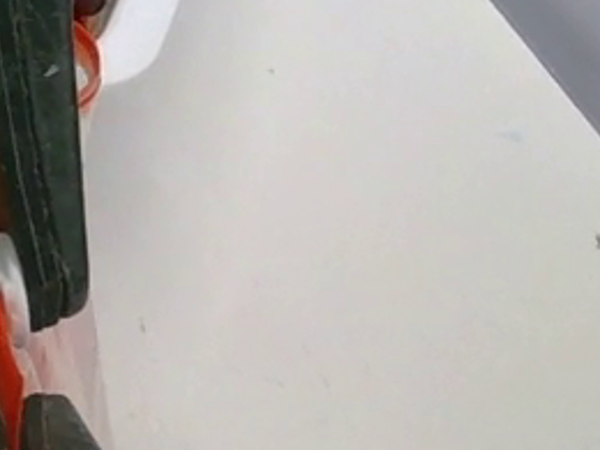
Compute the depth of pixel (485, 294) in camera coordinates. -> 60.9 centimeters
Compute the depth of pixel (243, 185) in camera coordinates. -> 57.3 centimeters
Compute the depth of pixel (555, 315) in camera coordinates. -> 62.5 centimeters
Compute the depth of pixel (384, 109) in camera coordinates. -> 66.8 centimeters
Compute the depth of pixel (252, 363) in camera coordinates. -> 50.3 centimeters
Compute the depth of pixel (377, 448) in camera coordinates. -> 50.8 centimeters
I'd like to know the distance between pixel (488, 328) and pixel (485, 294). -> 2.3 centimeters
